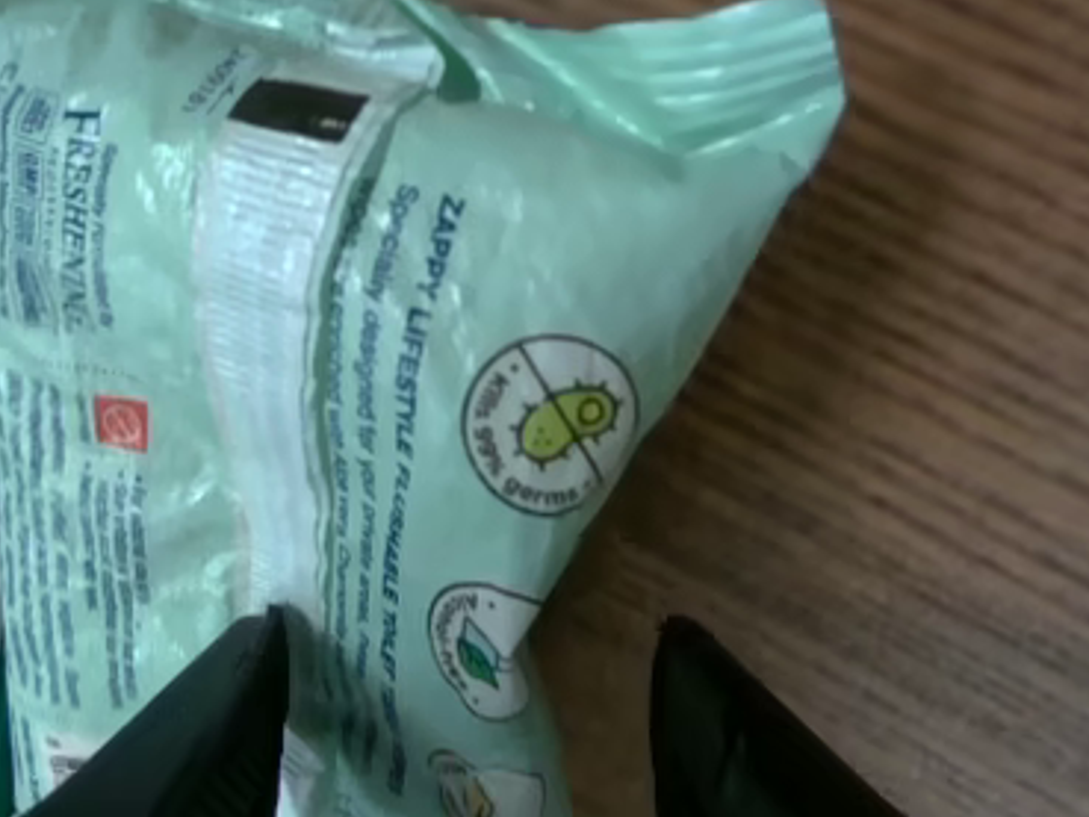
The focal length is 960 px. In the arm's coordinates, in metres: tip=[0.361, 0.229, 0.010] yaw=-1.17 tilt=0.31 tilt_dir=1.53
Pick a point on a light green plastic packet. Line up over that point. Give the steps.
Light green plastic packet: at (370, 219)
Where the gripper would land: (467, 660)
Gap right in the picture ≈ -0.006 m
Gap up in the picture ≈ 0.045 m
Picture right, in the arm's axes = (cos(yaw), sin(yaw)) = (cos(-1.17), sin(-1.17)) = (0.390, -0.921)
Picture up, in the arm's axes = (-sin(yaw), cos(yaw)) = (0.921, 0.390)
Move = gap right · picture right + gap up · picture up = -0.006 · (0.390, -0.921) + 0.045 · (0.921, 0.390) = (0.039, 0.023) m
New position = tip + move = (0.361, 0.229) + (0.039, 0.023) = (0.400, 0.252) m
Distance to move = √(0.039² + 0.023²) = 0.045 m
Lined up already (within 0.02 m)? 0.045 ≥ 0.02, so no
